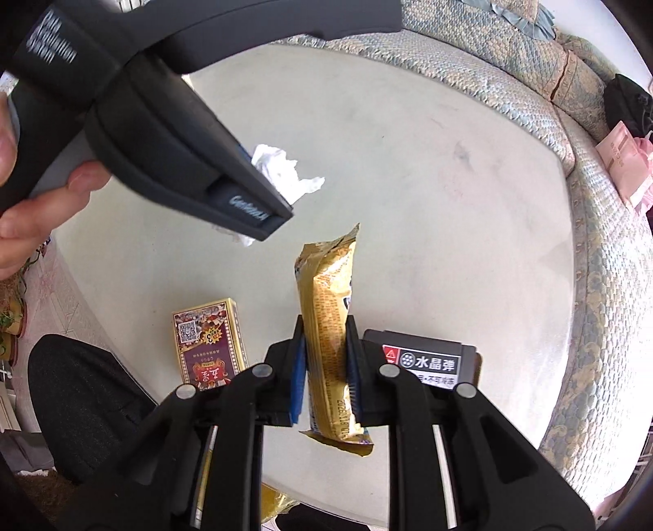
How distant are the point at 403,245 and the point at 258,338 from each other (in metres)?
0.139

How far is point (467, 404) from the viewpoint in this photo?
57 mm

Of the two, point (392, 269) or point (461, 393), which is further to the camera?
point (392, 269)

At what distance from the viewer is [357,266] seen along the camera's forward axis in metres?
0.198

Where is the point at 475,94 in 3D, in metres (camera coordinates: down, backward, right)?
(-0.336, -0.353, 0.298)

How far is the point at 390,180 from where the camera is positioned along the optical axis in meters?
0.236

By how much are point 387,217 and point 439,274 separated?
6.7 centimetres

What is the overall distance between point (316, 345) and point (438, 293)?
0.431ft

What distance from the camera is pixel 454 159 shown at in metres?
0.257

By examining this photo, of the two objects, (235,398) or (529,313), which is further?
(529,313)

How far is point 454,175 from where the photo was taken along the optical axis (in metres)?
0.245

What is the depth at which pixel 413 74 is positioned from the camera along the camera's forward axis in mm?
356

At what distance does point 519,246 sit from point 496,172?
109mm

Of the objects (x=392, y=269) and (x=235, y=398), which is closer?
(x=235, y=398)

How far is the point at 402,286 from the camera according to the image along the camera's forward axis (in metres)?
0.192

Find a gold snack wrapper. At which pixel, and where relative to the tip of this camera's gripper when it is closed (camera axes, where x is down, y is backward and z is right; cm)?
(327, 319), offset (-1.3, 2.7, -0.1)

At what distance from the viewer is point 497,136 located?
0.964 feet

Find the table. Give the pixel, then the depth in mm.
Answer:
(408, 184), 234 mm

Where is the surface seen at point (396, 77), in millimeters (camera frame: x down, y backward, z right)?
(-326, -343, 124)

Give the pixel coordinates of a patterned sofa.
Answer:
[592,245]
